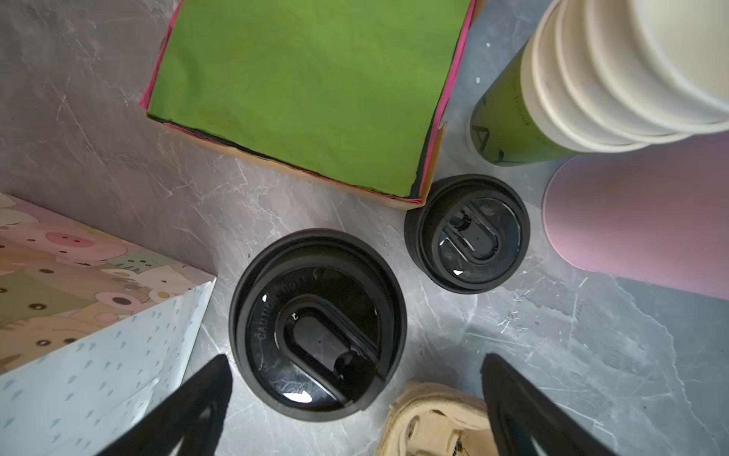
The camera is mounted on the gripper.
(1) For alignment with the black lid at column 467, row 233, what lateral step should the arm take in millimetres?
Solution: right: 80
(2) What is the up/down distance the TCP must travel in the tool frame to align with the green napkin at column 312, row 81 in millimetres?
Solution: up: 91
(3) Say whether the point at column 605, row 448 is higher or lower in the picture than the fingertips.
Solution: lower
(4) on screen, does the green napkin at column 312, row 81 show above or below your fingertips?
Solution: above
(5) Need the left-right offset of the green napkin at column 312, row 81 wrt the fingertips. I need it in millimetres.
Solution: left: 36
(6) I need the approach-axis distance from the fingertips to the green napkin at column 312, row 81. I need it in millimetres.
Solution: 159
